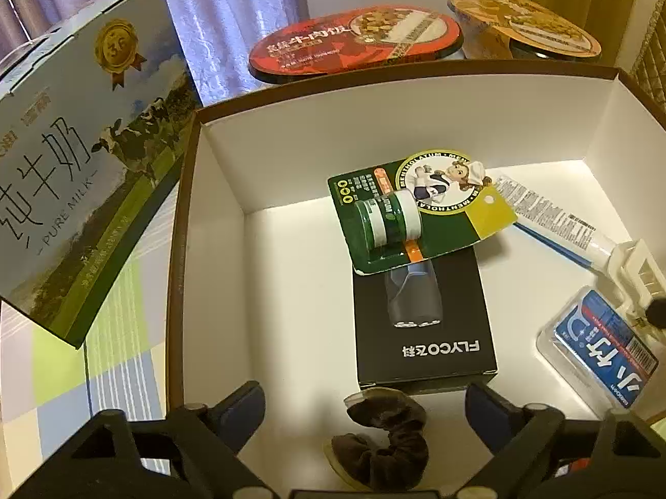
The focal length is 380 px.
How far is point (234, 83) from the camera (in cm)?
111.8
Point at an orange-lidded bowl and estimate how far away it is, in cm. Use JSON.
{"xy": [525, 21], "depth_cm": 32.9}
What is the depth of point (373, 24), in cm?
31.6
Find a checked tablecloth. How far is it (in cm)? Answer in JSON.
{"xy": [117, 327], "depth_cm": 28.3}
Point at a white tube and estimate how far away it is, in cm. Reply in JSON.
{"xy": [551, 215], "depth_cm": 28.2}
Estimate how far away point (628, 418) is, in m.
0.078
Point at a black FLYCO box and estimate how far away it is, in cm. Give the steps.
Location: (423, 322)
Edges: (355, 336), (487, 314)
Apparent span = sqrt((487 - 355)^2 + (336 - 314)^2) = 134 px
Actual span ≈ 7.9 cm
Depth = focal length * actual span / apparent span = 380 * 7.9 / 134 = 22.4 cm
